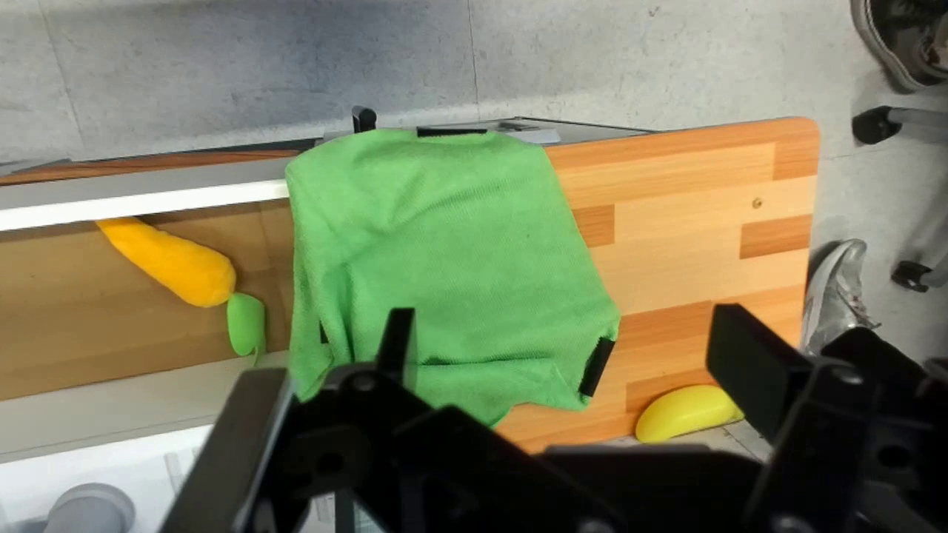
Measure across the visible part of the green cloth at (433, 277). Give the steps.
True size ~ 22.2 cm
Edges: (293, 280), (599, 275)
Apparent size = sqrt((599 - 293)**2 + (280 - 275)**2) = 306 px
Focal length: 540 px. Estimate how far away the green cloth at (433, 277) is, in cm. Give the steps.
Distance = focal length * true size / apparent size = 540 * 22.2 / 306 = 39.2 cm
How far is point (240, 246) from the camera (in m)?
0.427
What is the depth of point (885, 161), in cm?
116.0
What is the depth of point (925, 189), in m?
1.205
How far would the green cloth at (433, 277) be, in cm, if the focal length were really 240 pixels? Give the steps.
Distance = focal length * true size / apparent size = 240 * 22.2 / 306 = 17.4 cm
